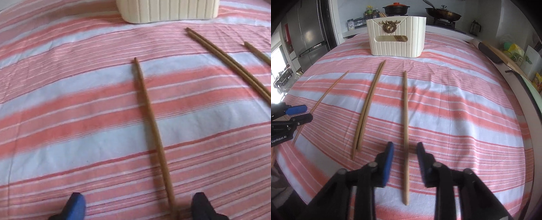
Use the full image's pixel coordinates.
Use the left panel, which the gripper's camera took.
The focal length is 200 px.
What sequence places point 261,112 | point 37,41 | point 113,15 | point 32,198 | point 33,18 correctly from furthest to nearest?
point 33,18, point 113,15, point 37,41, point 261,112, point 32,198

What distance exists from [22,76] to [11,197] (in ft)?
0.499

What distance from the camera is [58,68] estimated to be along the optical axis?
8.48 inches

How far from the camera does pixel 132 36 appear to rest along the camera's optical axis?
0.246 meters

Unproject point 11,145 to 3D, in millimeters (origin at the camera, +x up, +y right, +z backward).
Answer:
(-27, -109, -149)

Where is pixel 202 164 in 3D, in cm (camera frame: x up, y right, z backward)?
(-3.6, 4.6, -12.7)

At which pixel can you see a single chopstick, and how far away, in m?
(163, 163), 0.129 m

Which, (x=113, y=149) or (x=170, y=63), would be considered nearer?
(x=113, y=149)

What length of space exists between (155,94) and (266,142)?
102mm

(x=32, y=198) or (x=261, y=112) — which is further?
(x=261, y=112)

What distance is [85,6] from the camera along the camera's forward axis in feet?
1.180

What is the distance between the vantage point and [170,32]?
0.248m

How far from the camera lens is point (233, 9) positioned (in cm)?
32.6

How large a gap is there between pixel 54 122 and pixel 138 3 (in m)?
0.198

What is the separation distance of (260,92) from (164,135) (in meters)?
0.111

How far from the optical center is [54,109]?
6.77 inches

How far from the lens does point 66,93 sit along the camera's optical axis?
18.5 cm

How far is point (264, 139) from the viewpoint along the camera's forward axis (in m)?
0.135
